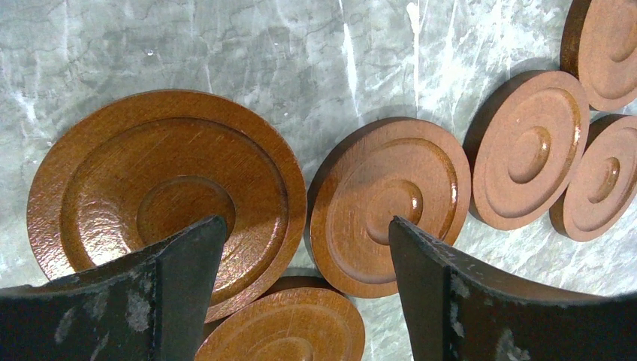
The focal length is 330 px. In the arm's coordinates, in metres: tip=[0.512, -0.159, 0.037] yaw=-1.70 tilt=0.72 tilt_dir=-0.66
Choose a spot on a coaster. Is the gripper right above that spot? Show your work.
Coaster: pixel (173, 158)
Spot straight below the gripper: (295, 211)
Offset right in the picture ≈ -0.052 m
Offset up in the picture ≈ 0.030 m
Picture right, in the arm's axes = (cos(yaw), sin(yaw)) = (cos(-1.70), sin(-1.70)) = (-0.129, -0.992)
Picture up, in the arm's axes = (-sin(yaw), cos(yaw)) = (0.992, -0.129)
Move = offset right * picture right + offset up * picture up = -0.052 * (-0.129, -0.992) + 0.030 * (0.992, -0.129) = (0.036, 0.048) m
New position = tip + move = (0.512, -0.159) + (0.036, 0.048) = (0.548, -0.111) m
Length of the move = sqrt(0.036^2 + 0.048^2) = 0.060 m
Lined up (within 0.02 m)? 0.060 >= 0.02, so no
